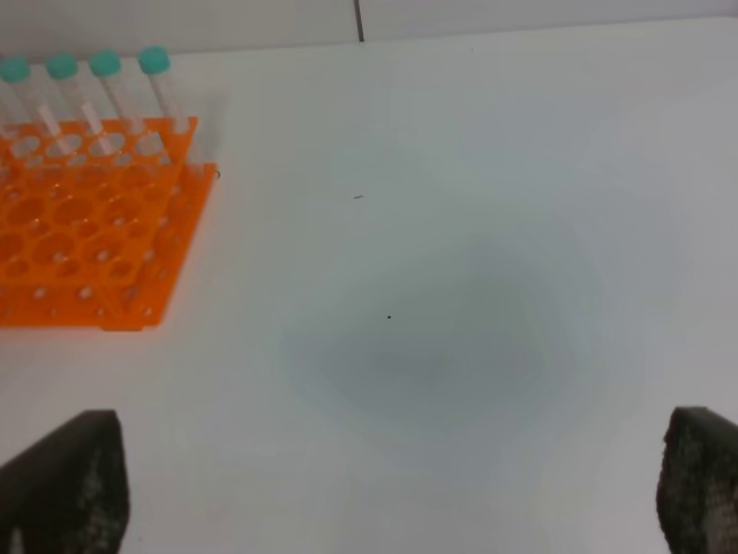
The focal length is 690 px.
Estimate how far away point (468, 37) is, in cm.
68.7
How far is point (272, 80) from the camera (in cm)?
67.7
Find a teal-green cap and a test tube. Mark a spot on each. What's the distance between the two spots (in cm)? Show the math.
Teal-green cap: at (152, 58), depth ≈ 49.2 cm
Test tube: at (62, 68), depth ≈ 50.7 cm
Gap across the image ≈ 6.9 cm
Depth gap = 50.7 − 49.2 = 1.5 cm
Distance = √(gap across the image² + depth gap²) = √(6.9² + 1.5²) = 7.1 cm
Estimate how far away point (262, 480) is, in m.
0.402
